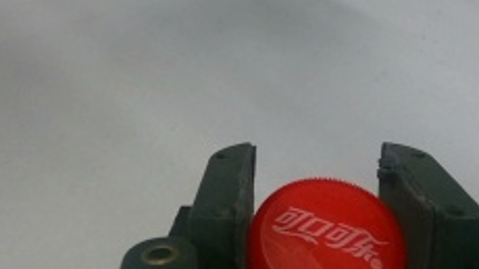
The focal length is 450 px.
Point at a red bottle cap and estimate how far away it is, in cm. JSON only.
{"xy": [328, 257], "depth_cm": 8.0}
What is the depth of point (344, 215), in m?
0.085
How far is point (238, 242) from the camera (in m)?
0.075
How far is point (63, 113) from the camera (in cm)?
22.3
